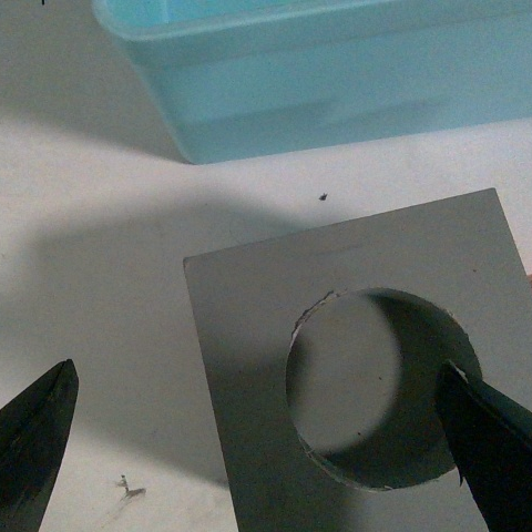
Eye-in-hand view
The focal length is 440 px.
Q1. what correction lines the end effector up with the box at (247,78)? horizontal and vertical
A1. right: 4 millimetres / up: 53 millimetres

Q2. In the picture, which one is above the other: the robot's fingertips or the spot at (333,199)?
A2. the spot at (333,199)

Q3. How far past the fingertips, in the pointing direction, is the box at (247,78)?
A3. approximately 71 millimetres

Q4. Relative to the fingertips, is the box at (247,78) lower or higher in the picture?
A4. higher

